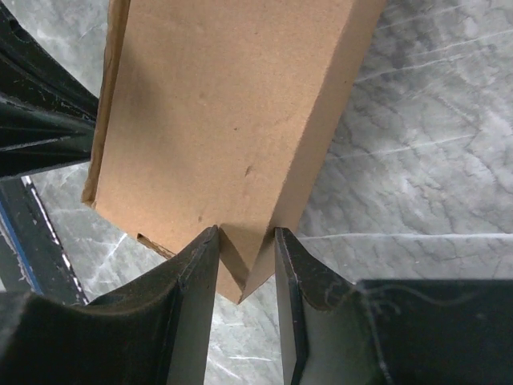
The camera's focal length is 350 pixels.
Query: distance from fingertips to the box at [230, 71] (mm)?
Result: 66
